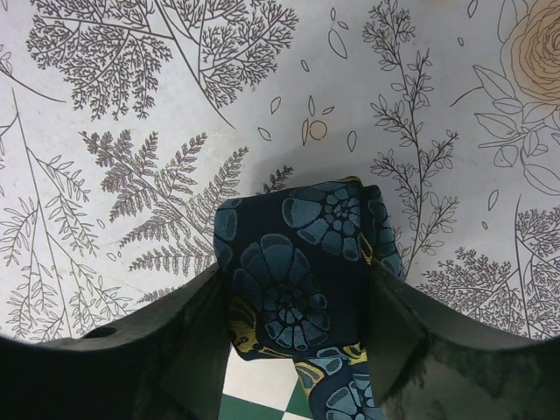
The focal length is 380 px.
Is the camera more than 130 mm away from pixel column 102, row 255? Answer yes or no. yes
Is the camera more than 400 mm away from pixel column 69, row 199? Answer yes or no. no
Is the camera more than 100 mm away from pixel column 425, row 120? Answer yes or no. yes
